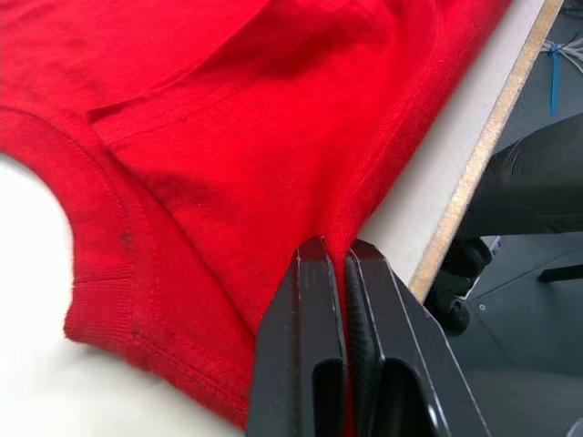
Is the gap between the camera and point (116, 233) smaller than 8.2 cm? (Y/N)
N

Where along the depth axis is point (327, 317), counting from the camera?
6 cm

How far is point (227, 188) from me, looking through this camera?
12 cm

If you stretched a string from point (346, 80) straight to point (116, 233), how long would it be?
10 cm

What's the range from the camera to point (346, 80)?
14 cm

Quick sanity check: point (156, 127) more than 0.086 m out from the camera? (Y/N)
Y

